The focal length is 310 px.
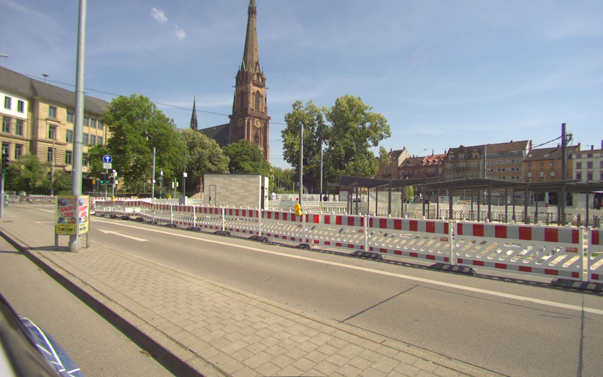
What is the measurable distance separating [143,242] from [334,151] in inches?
1903

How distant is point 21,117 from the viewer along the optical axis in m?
59.3

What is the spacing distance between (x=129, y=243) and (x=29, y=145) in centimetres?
7019

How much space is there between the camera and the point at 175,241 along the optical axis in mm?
10028

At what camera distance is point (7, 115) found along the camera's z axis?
2235 inches

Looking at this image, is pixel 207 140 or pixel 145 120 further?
pixel 207 140

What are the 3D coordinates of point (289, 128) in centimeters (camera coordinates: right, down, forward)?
(-155, -1203, 6551)

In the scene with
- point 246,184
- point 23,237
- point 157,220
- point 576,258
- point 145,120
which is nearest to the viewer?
point 576,258

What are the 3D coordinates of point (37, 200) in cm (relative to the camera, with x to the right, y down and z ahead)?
(-4129, 203, 4996)

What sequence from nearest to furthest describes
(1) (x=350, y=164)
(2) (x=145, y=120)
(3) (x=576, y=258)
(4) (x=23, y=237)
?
1. (3) (x=576, y=258)
2. (4) (x=23, y=237)
3. (1) (x=350, y=164)
4. (2) (x=145, y=120)

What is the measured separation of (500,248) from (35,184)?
67.9 metres

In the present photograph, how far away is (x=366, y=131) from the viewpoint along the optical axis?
181 feet

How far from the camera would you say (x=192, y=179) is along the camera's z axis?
2743 inches

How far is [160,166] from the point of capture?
201ft

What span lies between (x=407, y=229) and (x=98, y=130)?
83213 mm

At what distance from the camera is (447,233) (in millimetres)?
6972

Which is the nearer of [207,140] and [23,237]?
[23,237]

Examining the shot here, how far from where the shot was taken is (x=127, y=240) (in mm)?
9840

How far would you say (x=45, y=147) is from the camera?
61.9 m

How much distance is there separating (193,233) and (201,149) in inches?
2428

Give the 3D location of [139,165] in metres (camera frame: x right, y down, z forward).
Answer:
(-30.45, -4.18, 60.51)

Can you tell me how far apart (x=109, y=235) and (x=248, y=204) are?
924 centimetres

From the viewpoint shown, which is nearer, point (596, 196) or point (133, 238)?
point (133, 238)
